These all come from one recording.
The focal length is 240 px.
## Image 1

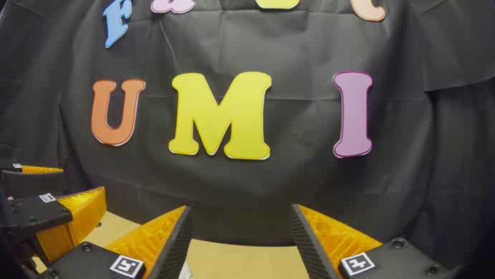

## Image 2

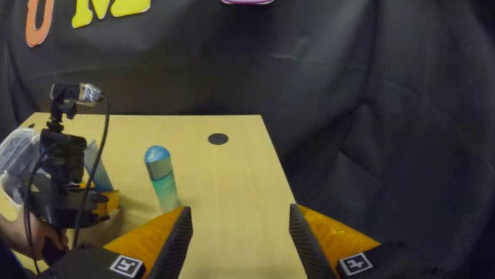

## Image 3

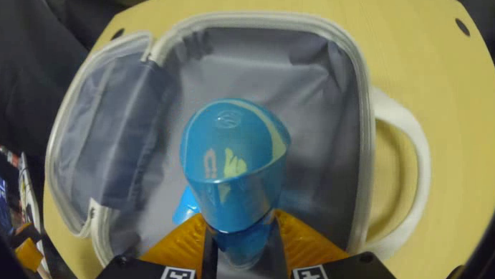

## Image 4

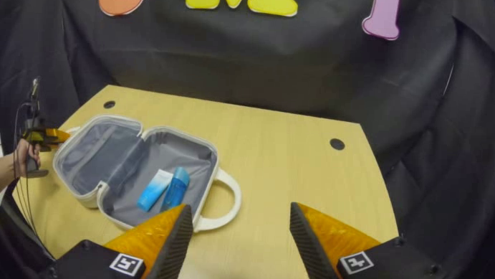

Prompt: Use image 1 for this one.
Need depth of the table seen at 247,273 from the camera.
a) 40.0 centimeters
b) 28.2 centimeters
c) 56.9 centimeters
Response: c)

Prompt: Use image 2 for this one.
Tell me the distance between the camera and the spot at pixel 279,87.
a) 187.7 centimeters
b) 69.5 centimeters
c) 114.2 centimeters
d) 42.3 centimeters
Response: b)

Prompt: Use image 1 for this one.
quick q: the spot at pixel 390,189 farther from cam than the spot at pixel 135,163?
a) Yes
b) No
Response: b)

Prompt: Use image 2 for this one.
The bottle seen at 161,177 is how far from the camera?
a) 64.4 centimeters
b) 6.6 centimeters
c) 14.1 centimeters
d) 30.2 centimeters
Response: d)

